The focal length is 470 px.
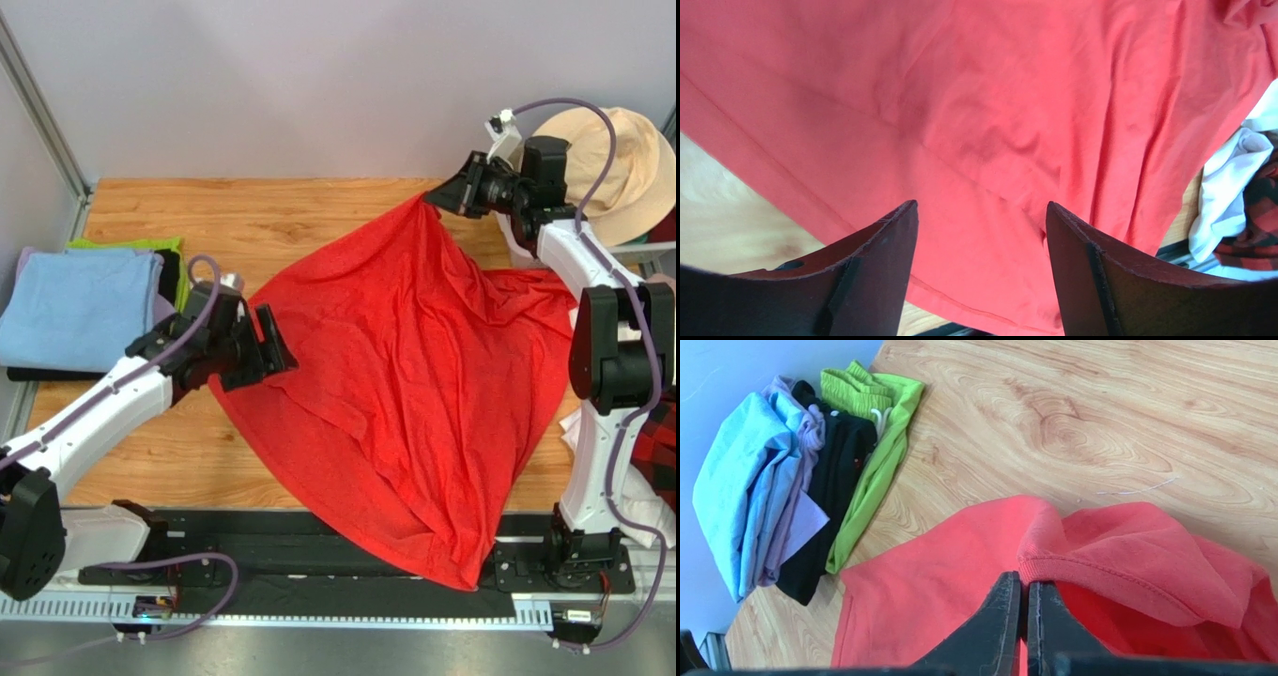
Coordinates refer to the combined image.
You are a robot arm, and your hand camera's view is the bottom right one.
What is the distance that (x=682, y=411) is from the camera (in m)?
0.723

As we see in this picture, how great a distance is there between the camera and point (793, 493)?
1.878 feet

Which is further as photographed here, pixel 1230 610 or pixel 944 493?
pixel 944 493

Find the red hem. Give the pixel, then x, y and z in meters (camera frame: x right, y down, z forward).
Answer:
(1132, 557), at (0.067, 0.022, 0.196)

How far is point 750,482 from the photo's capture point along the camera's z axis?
554 mm

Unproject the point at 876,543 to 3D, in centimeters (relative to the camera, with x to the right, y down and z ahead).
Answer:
(-12.3, 4.4, 58.2)

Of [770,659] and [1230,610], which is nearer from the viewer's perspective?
[1230,610]

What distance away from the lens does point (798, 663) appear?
0.618 m

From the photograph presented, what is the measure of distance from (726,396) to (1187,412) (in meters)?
0.677

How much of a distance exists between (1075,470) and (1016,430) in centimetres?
9.5

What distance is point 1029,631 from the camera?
0.094 m

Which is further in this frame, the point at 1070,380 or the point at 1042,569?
the point at 1070,380

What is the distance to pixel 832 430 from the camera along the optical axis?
0.569 m

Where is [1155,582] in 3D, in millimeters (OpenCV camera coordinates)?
(75, 32, 189)

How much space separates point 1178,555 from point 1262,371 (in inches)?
7.28

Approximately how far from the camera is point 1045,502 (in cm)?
40.7

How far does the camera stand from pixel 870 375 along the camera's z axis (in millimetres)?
721

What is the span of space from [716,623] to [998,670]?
37.30 inches
